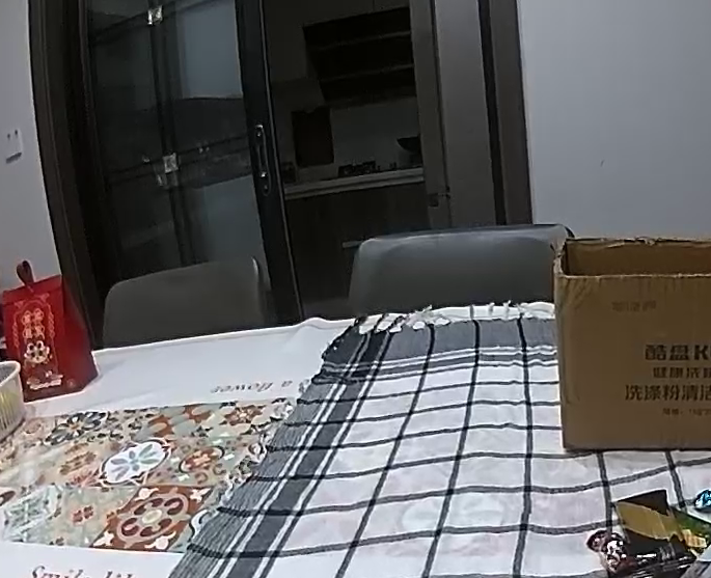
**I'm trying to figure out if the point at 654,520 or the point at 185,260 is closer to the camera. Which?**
the point at 654,520

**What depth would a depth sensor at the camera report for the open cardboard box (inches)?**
16.7 inches

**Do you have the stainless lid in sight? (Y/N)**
N

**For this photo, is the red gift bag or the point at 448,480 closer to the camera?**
the point at 448,480

